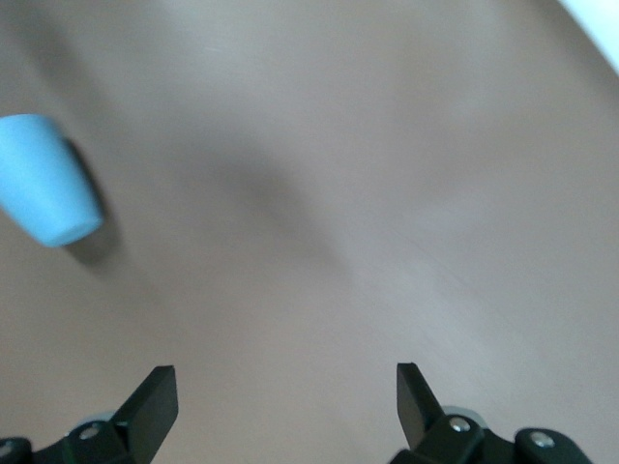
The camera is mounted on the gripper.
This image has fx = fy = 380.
Compute the distance along the gripper's forward axis from the finger tips to the light-blue cup near x=48, y=197. Give it in centimetres. Reply in plain English.
Answer: About 17.5 cm, forward only.
Which way is the light-blue cup near x=48, y=197 from the fingertips, left or right, and how far (centimetres)? Reply in plain English.
Answer: About 22.0 cm to the left.
image from the wrist: is it up or down to get on the light-blue cup near x=48, y=197
Reply in plain English.
Answer: Direction: up.
